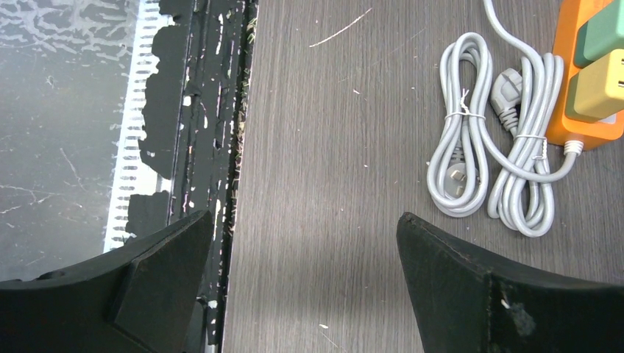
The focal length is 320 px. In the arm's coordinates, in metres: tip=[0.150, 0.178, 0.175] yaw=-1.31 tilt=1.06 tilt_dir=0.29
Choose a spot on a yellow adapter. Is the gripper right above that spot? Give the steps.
Yellow adapter: pixel (594, 102)
Going straight down, the gripper lands at: (313, 229)
Offset right in the picture ≈ 0.220 m
Offset up in the picture ≈ 0.092 m
Picture right, in the arm's axes = (cos(yaw), sin(yaw)) = (cos(-1.31), sin(-1.31)) = (0.258, -0.966)
Picture up, in the arm's axes = (-sin(yaw), cos(yaw)) = (0.966, 0.258)
Move = offset right × picture right + offset up × picture up = 0.220 × (0.258, -0.966) + 0.092 × (0.966, 0.258) = (0.146, -0.189) m
Goal = tip + move = (0.150, 0.178) + (0.146, -0.189) = (0.296, -0.011) m
Length of the move = √(0.146² + (-0.189)²) = 0.239 m
Lined up (within 0.02 m)? 0.239 ≥ 0.02, so no
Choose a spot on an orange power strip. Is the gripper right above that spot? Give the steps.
Orange power strip: pixel (599, 132)
Going straight down, the gripper lands at: (313, 229)
Offset right in the picture ≈ 0.244 m
Offset up in the picture ≈ 0.078 m
Picture right, in the arm's axes = (cos(yaw), sin(yaw)) = (cos(-1.31), sin(-1.31)) = (0.258, -0.966)
Picture up, in the arm's axes = (-sin(yaw), cos(yaw)) = (0.966, 0.258)
Move = offset right × picture right + offset up × picture up = 0.244 × (0.258, -0.966) + 0.078 × (0.966, 0.258) = (0.138, -0.216) m
Goal = tip + move = (0.150, 0.178) + (0.138, -0.216) = (0.288, -0.038) m
Length of the move = √(0.138² + (-0.216)²) = 0.256 m
Lined up (within 0.02 m)? 0.256 ≥ 0.02, so no
